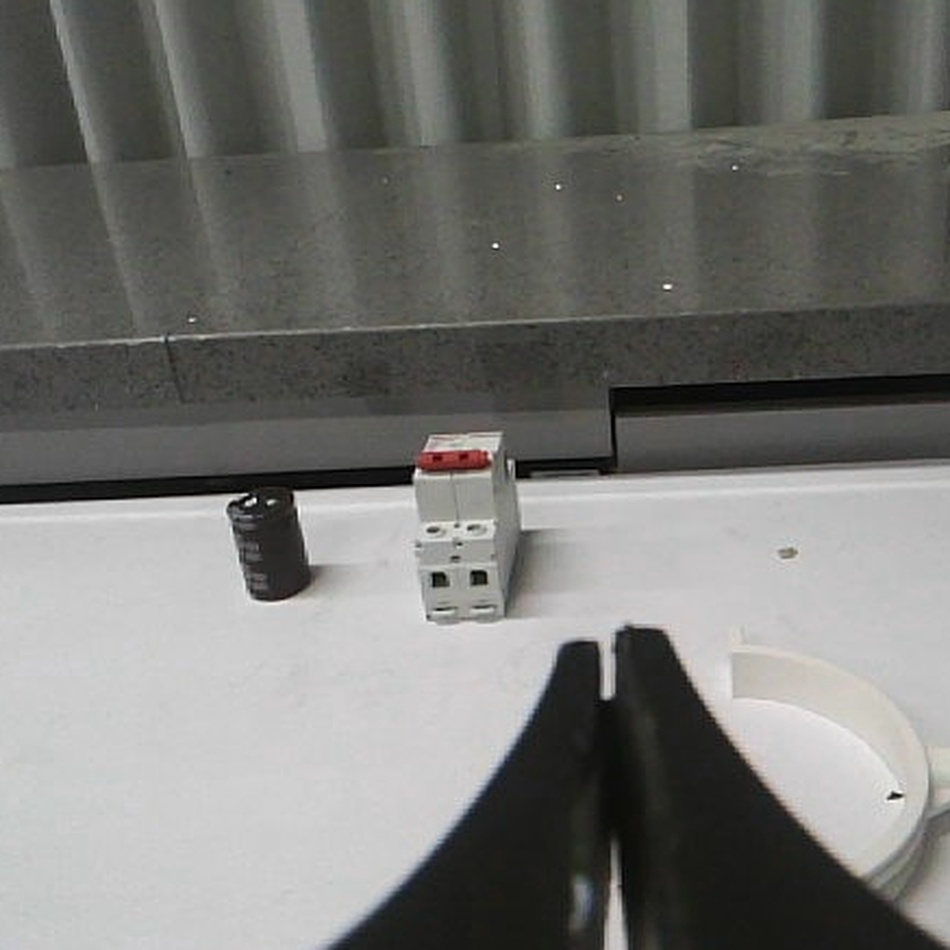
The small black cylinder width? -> The small black cylinder is roughly 1.1 in across.
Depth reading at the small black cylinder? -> The small black cylinder is at a depth of 19.2 in.
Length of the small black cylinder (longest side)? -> End to end, the small black cylinder spans about 2.1 in.
